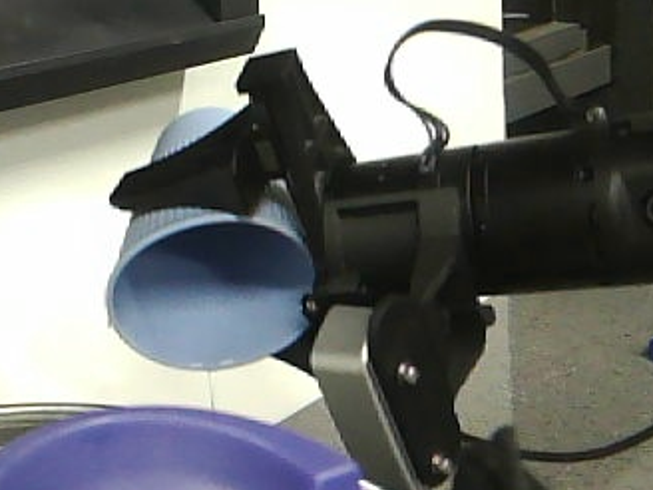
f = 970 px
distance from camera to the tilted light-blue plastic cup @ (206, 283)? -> Around 0.431 metres
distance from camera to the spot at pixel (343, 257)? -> Around 0.359 metres
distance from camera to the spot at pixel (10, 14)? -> Around 0.483 metres
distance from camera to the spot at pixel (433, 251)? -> Around 0.339 metres
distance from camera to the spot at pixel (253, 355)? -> Around 0.419 metres
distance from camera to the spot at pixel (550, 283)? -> Around 0.359 metres
